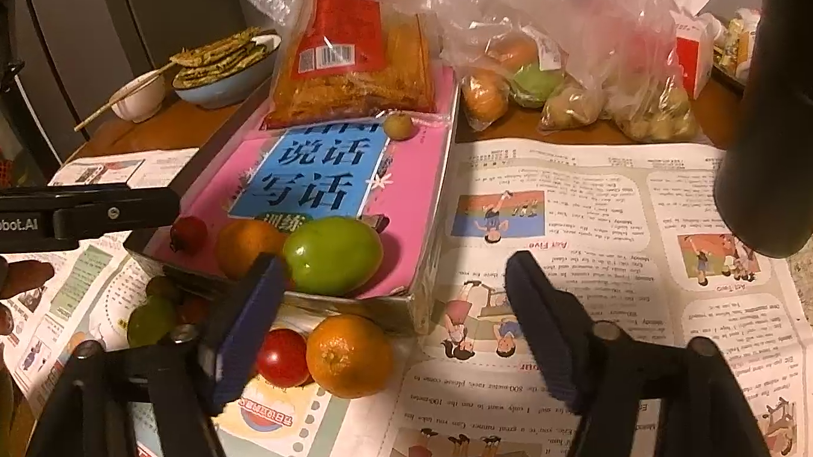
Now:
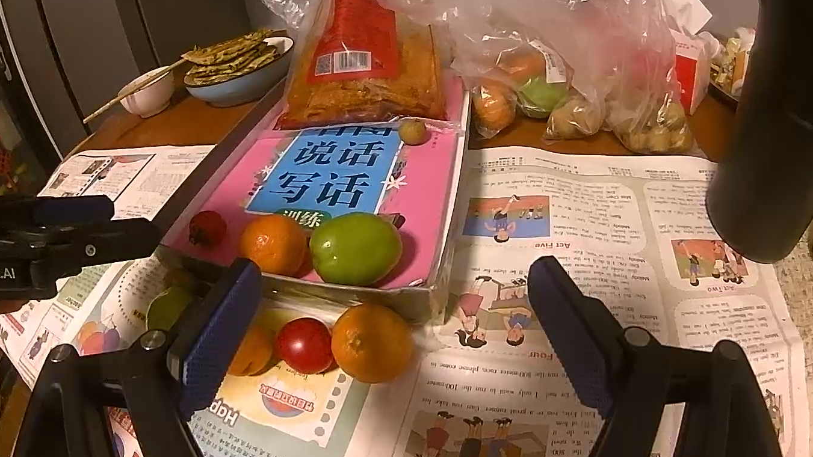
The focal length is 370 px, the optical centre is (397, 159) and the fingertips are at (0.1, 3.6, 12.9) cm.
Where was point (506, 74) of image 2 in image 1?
[497, 62]
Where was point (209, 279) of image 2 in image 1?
[190, 287]
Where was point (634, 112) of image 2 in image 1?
[634, 97]
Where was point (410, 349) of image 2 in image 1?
[390, 361]
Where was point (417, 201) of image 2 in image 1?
[402, 200]
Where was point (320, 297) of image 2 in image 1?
[296, 306]
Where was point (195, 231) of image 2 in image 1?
[176, 238]
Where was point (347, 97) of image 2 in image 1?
[331, 93]
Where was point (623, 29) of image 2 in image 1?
[619, 9]
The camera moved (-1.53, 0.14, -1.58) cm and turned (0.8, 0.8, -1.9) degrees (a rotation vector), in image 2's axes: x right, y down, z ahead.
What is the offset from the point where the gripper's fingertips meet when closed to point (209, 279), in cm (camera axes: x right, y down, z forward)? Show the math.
Same point in image 1: (190, 287)
Lens distortion: too large to triangulate
Depth ≈ 22.7 cm
Right of the camera ≈ -13.3 cm
Down from the camera ≈ 8.5 cm
Offset = (right, down, depth) - fingertips = (-13.3, 8.5, 22.7) - (0.1, 3.6, 12.9) = (-13.4, 4.9, 9.8) cm
Between the fingers? no
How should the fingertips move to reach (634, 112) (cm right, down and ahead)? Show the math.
Same point in image 1: (634, 97)
Lens distortion: too large to triangulate
Depth ≈ 26.3 cm
Right of the camera ≈ 19.9 cm
Down from the camera ≈ -4.0 cm
Offset = (right, down, depth) - fingertips = (19.9, -4.0, 26.3) - (0.1, 3.6, 12.9) = (19.8, -7.6, 13.4) cm
Between the fingers? no
